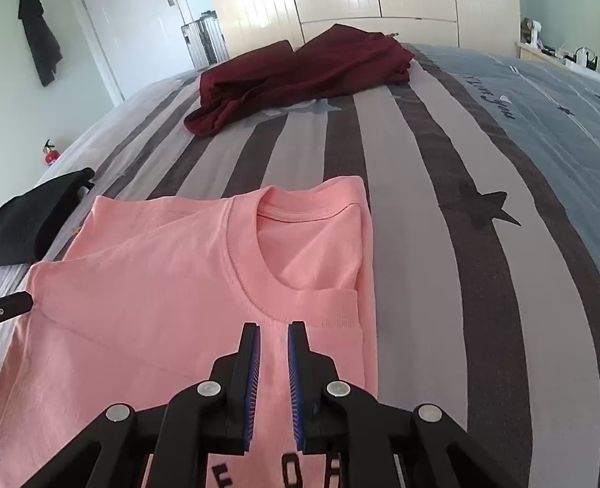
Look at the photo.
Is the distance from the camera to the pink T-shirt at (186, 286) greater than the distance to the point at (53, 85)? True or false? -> false
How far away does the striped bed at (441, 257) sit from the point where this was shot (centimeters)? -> 18.9
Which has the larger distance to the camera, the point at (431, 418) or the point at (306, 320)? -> point at (306, 320)
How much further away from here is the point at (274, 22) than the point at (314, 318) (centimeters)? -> 99.1
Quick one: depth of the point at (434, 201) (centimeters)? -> 22.8
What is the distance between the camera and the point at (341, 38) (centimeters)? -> 49.5
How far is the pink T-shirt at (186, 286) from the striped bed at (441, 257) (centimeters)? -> 17.6
